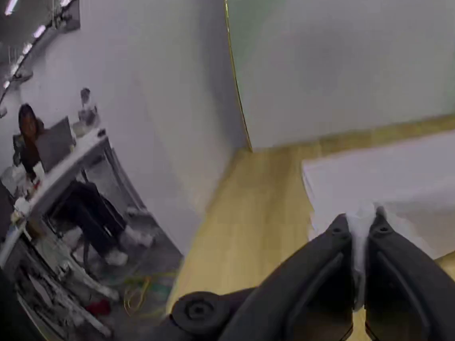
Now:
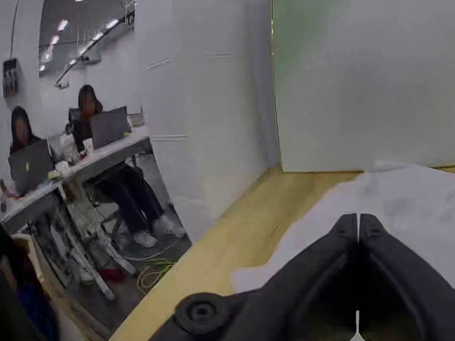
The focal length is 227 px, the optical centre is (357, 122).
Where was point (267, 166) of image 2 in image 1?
[235, 147]
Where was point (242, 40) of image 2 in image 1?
[196, 18]
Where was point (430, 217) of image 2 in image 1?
[409, 171]
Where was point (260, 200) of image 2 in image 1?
[239, 184]
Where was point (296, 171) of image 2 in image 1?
[266, 147]
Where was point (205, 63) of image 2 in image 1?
[165, 46]
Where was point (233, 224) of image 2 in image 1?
[221, 215]
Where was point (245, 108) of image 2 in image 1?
[206, 91]
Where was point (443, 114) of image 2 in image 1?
[402, 78]
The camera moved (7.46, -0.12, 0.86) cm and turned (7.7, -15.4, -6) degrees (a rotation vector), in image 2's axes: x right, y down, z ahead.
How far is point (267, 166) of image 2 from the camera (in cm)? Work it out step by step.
Match in image 1: (235, 147)
Lens distortion: too large to triangulate
Estimated depth ~ 66.6 cm
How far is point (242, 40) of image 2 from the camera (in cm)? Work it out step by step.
Match in image 1: (196, 18)
Lens distortion: too large to triangulate
Estimated depth ~ 53.6 cm
